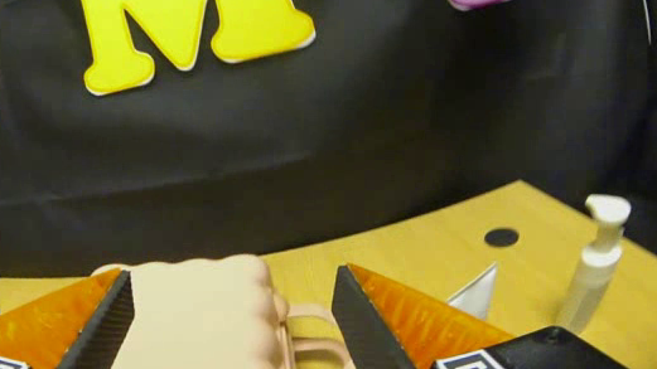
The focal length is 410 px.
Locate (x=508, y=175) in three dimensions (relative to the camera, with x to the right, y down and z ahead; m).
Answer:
(0.337, -0.002, 0.696)

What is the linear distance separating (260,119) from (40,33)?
0.36 metres

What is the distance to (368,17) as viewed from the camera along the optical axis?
51.9 centimetres

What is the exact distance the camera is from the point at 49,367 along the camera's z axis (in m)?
0.07

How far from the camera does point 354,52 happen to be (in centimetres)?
53.6

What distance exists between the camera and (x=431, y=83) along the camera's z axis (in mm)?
584

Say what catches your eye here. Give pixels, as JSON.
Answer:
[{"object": "white pump bottle", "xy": [595, 263]}, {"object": "desk", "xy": [648, 314]}]

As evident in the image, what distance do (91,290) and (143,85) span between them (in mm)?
457

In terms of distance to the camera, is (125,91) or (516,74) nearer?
(125,91)

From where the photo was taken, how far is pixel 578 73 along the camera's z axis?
0.65 metres

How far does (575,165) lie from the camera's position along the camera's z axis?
0.73m

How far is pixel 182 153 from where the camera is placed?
54.3 cm

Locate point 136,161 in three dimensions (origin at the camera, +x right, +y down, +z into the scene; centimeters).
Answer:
(-27.7, -3.0, 53.5)

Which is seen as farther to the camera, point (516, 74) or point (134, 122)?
point (516, 74)

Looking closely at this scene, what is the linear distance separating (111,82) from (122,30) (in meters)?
0.09

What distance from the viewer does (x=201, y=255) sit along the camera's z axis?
62.4cm

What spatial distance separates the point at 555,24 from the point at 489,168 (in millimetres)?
320

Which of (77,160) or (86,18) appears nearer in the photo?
(86,18)
